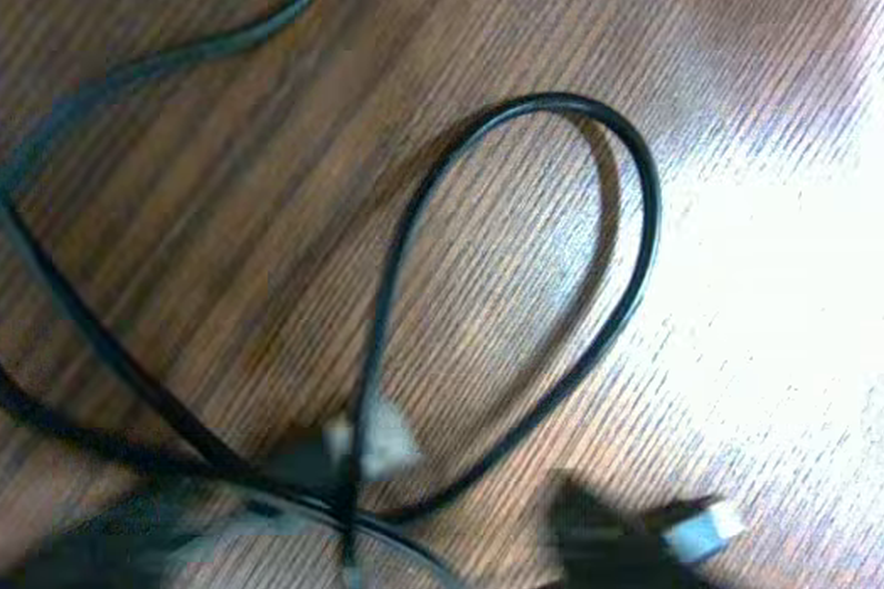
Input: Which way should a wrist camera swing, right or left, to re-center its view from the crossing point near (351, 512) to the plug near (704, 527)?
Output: right
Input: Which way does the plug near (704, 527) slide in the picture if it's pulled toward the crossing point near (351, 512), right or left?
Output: left
